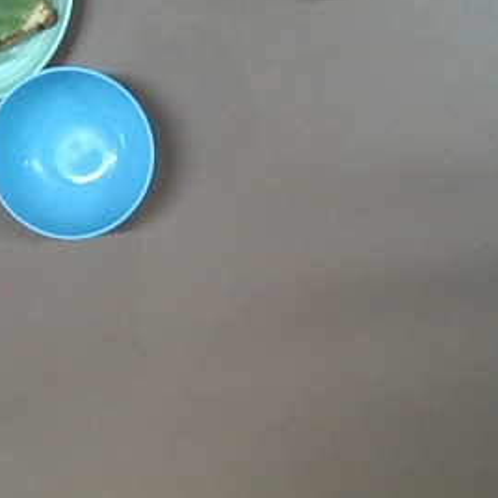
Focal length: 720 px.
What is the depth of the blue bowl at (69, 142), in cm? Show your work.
Real span ≈ 13.5 cm
Edge pixels: (69, 67), (69, 238)
Apparent span = 238 − 67 = 171 px
Distance = focal length × real span ÷ apparent span = 720 × 13.5 ÷ 171 = 56.8 cm
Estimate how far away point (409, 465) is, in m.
0.68
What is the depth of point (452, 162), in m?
0.61
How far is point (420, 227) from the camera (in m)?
0.63
